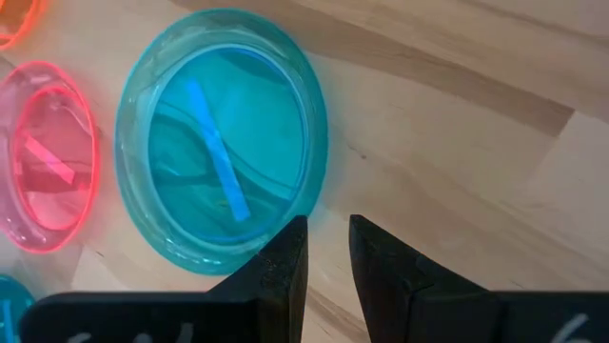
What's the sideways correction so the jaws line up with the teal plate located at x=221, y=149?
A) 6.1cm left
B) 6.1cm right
A)
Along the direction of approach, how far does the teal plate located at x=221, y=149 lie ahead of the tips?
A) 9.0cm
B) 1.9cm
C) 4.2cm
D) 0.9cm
A)
